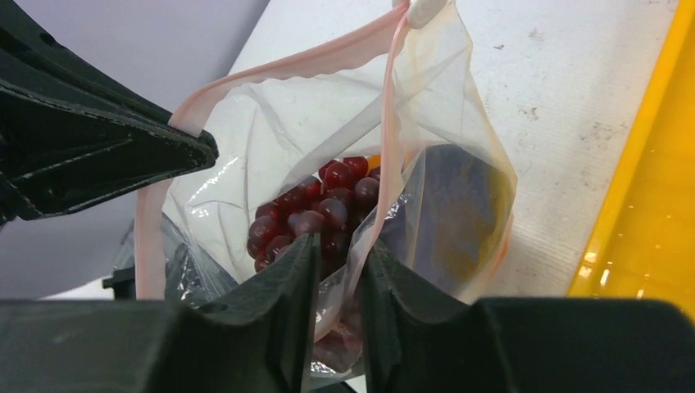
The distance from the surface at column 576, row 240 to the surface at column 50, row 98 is 383 mm.
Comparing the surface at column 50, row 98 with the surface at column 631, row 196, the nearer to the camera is the surface at column 50, row 98.
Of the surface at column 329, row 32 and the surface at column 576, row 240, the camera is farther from the surface at column 329, row 32.
